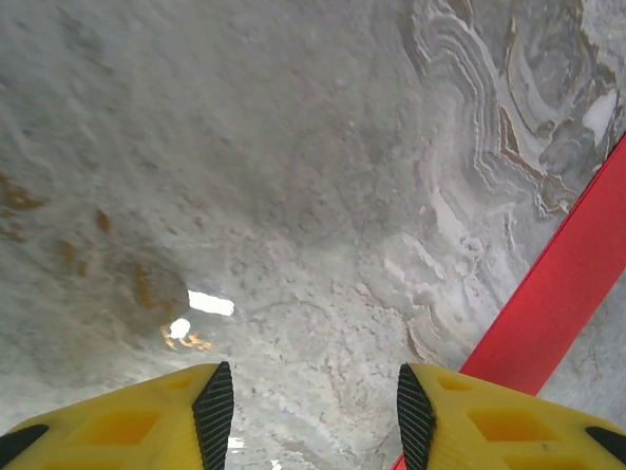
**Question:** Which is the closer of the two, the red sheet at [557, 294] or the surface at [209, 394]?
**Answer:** the surface at [209, 394]

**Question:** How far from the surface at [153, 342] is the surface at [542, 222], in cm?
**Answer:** approximately 15.2 cm

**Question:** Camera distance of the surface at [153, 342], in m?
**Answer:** approximately 0.099 m

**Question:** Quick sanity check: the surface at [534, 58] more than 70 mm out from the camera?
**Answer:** yes

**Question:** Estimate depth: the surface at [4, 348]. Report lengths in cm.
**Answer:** approximately 8.2 cm

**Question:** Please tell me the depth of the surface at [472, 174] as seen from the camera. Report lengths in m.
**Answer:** approximately 0.133 m

